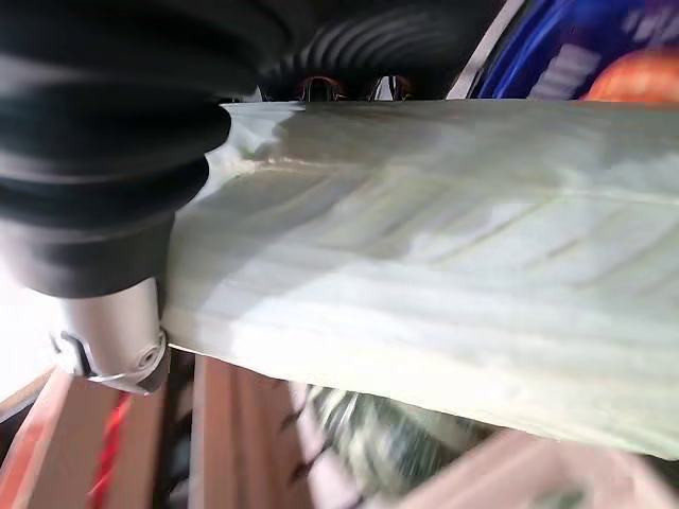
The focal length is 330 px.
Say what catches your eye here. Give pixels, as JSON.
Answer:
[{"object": "cabbage", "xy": [446, 286]}]

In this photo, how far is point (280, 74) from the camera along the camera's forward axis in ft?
0.259

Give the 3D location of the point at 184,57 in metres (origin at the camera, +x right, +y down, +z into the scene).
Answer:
(-0.018, -0.028, 0.044)

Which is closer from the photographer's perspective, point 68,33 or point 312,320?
point 68,33

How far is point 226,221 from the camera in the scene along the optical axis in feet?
0.306

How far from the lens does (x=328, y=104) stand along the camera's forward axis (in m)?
0.090

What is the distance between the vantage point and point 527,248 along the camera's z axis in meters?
0.098

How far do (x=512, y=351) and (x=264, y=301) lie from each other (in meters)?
0.073

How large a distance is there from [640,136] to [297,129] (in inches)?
3.00

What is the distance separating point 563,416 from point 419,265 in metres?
0.063

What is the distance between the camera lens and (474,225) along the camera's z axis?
95 mm

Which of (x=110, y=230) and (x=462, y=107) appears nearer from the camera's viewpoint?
(x=110, y=230)

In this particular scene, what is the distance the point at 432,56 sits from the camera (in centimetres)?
7.3

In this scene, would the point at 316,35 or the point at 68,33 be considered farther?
the point at 316,35

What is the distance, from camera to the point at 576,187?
10.4 centimetres

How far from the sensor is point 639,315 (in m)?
0.086

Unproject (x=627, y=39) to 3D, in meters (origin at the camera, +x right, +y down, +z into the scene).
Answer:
(0.365, -0.277, 0.396)
